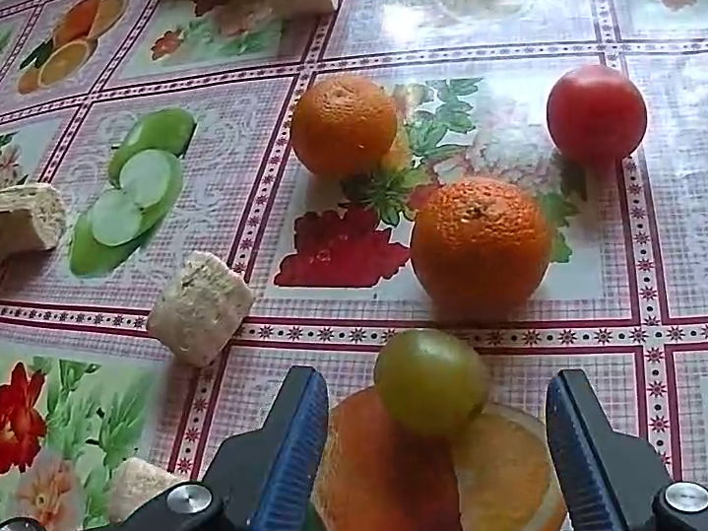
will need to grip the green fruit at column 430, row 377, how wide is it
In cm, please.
2.7
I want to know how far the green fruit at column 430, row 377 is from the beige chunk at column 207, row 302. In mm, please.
68
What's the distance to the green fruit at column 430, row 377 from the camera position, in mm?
132
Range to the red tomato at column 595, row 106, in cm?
17.3
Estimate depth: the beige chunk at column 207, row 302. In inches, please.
6.2
